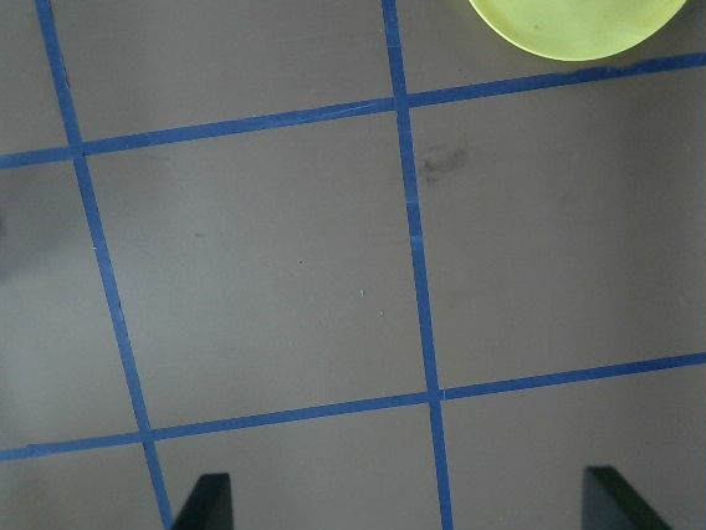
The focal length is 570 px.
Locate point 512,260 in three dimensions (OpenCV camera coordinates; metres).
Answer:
(0.126, -0.003, 0.452)

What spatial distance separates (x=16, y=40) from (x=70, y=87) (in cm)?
4.7

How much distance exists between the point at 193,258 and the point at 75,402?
0.161 meters

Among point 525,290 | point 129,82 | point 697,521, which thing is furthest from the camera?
point 697,521

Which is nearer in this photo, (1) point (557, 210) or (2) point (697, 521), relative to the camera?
(1) point (557, 210)

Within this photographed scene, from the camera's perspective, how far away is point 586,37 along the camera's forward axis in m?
0.406

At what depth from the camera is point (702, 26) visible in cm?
41.3

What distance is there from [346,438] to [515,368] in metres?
0.154

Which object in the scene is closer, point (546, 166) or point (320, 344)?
point (546, 166)

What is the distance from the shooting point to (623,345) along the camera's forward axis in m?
0.470

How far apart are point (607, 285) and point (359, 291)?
0.199 metres

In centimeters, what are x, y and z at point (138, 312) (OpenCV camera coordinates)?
(-17.1, 3.8, 46.0)

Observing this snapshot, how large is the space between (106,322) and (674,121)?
1.528ft

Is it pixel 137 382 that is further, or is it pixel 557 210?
pixel 137 382

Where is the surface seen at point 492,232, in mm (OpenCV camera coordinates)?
(109, -26, 447)

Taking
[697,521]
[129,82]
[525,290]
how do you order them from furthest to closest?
1. [697,521]
2. [525,290]
3. [129,82]

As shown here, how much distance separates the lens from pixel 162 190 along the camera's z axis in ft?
1.434

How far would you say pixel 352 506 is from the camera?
504mm

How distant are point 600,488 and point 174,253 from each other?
1.236 ft

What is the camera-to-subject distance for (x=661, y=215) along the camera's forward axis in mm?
445

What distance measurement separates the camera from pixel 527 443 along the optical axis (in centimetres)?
49.1

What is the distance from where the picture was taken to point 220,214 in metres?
0.441

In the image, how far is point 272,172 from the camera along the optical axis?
0.434 metres
